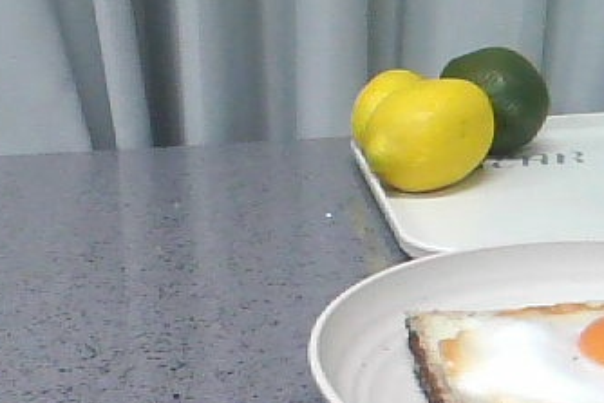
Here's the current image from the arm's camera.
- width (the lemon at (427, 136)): 2.8in
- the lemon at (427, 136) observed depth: 19.2in
